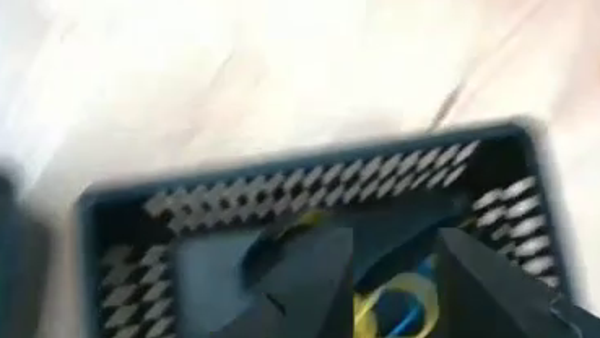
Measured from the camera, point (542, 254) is 17.1 centimetres away.
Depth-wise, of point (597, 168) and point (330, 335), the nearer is point (330, 335).
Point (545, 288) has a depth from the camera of 7.5 centimetres.
